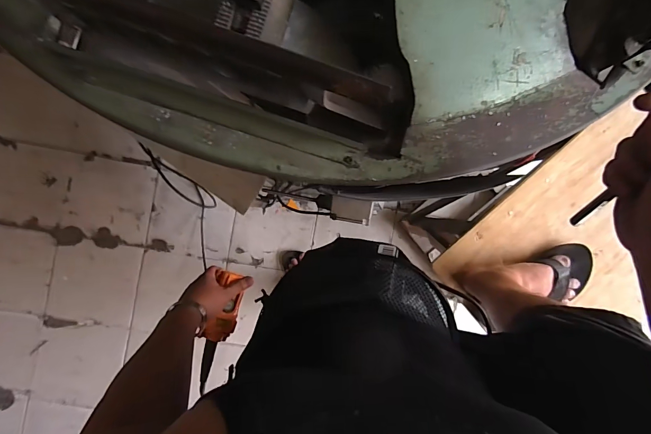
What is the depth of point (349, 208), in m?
0.566
